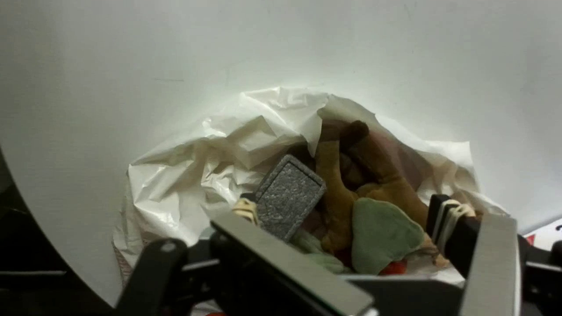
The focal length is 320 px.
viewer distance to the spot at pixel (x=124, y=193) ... 0.370 m
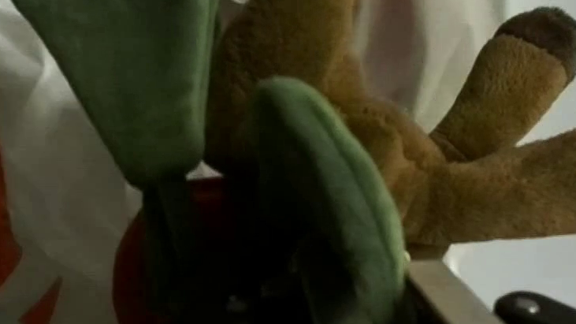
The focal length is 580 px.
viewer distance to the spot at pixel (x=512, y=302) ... 0.127 m
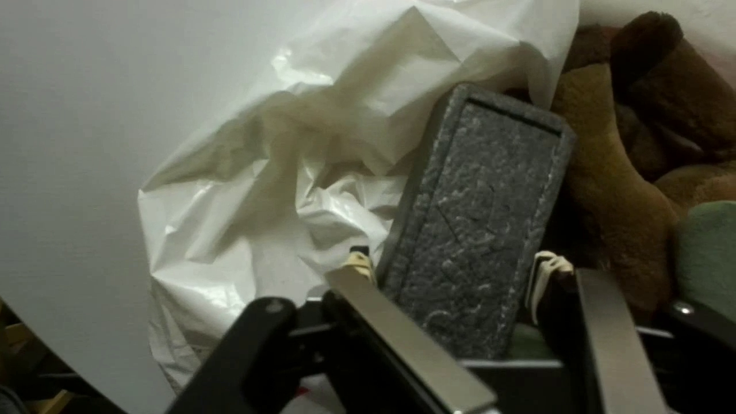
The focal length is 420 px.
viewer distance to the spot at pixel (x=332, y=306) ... 0.118 m
